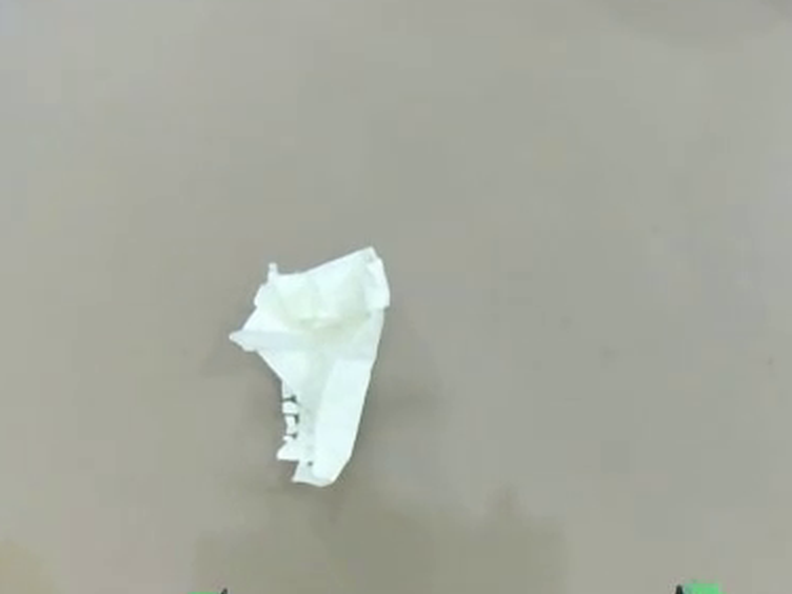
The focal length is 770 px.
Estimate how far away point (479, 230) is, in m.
0.354
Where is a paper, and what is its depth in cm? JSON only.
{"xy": [319, 319], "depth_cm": 31.3}
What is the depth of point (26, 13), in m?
0.333
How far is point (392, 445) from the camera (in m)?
0.339
